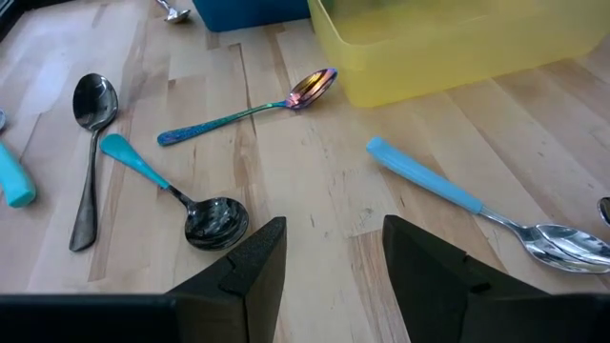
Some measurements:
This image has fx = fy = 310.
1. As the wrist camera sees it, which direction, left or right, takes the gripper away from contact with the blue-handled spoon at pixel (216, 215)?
right
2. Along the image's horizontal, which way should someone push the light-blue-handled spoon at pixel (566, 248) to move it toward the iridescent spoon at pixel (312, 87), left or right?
left
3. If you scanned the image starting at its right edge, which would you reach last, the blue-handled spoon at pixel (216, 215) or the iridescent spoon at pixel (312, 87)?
the blue-handled spoon
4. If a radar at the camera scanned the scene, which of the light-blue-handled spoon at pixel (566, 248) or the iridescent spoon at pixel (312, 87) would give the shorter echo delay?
the light-blue-handled spoon
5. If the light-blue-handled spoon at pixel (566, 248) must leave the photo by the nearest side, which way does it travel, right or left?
right
